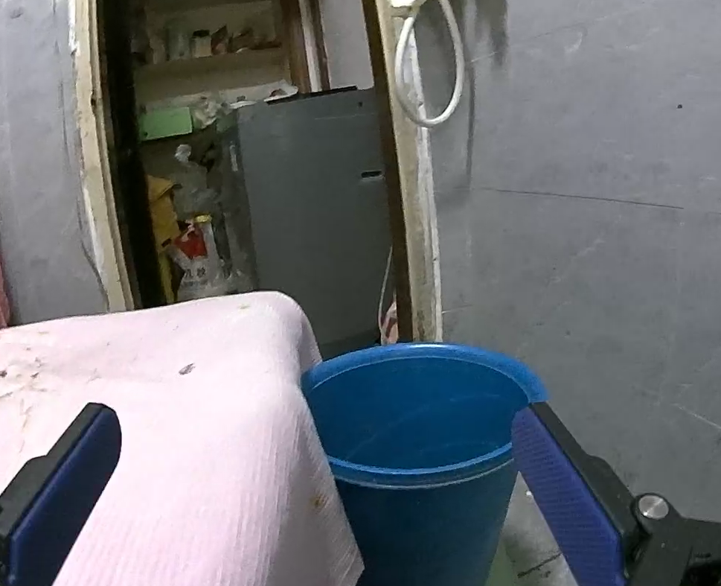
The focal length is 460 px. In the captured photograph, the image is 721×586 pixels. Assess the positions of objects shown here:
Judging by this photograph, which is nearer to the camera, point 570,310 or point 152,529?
point 152,529

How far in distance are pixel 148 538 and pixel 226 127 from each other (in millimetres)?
1356

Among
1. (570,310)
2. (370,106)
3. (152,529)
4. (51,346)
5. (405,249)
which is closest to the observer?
(152,529)

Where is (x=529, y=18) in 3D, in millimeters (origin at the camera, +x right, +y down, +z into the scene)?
(327, -497, 693)

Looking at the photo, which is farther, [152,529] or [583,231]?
[583,231]

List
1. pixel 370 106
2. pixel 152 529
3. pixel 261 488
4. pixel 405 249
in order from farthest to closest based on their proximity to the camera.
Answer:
pixel 370 106
pixel 405 249
pixel 261 488
pixel 152 529

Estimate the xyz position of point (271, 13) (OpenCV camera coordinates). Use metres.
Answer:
(-0.416, -1.412, 1.969)

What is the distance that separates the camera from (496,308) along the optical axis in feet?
3.374

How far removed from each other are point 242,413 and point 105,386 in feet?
0.402

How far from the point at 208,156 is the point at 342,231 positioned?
726mm

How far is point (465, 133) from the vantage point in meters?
1.008

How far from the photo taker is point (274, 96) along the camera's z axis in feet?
6.638

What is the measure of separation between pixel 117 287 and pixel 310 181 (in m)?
0.656

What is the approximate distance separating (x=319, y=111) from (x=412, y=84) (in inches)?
15.70

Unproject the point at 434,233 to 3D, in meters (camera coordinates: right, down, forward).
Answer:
(0.174, -0.139, 1.061)

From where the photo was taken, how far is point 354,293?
1.435 metres

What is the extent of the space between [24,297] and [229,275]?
1086mm

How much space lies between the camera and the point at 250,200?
1240 millimetres

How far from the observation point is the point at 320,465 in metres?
0.314

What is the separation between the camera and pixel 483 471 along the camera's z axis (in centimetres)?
32.8

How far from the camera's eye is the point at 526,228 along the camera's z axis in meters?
0.876

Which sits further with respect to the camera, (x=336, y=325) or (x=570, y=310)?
(x=336, y=325)

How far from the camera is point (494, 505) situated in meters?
0.377
